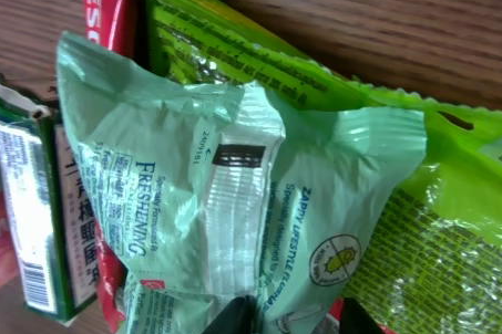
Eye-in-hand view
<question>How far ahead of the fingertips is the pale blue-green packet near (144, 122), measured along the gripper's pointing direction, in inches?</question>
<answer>Around 0.5 inches forward.</answer>
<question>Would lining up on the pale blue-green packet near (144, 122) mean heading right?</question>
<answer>No</answer>
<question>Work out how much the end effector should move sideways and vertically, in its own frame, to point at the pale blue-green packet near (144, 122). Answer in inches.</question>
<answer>Move the gripper 1.4 inches left and 1.9 inches up.</answer>
